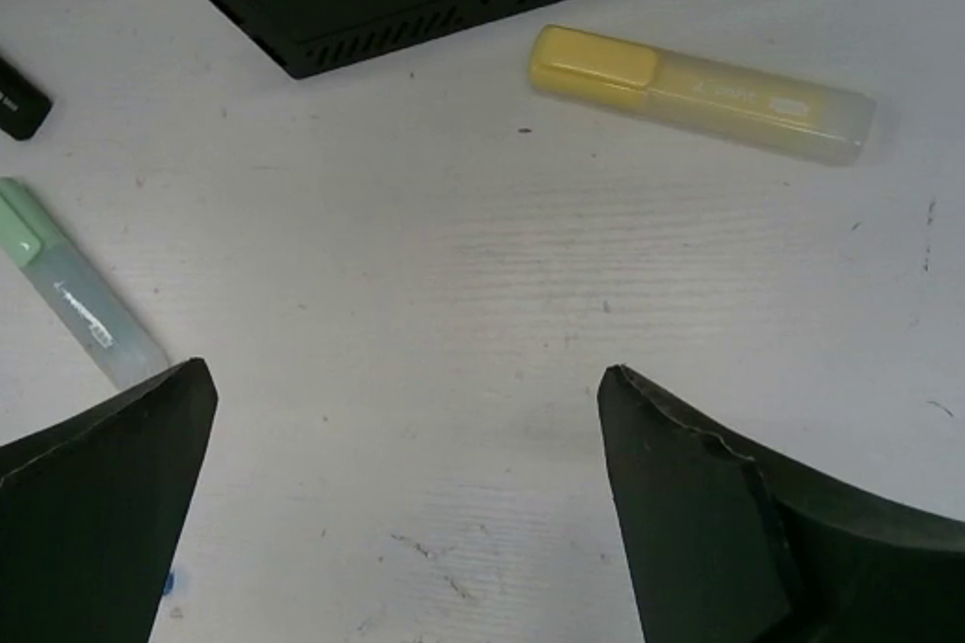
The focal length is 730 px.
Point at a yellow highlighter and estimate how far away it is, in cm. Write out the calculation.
Pixel: (700, 91)
Endpoints: (530, 57), (867, 134)
Size in the image = sqrt((867 - 530)^2 + (134 - 57)^2) = 346 px
Actual size ≈ 11.9 cm
Depth = focal length * actual size / size in the image = 730 * 11.9 / 346 = 25.1 cm
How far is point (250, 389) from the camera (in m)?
0.29
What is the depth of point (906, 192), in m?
0.25
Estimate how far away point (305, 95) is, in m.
0.30
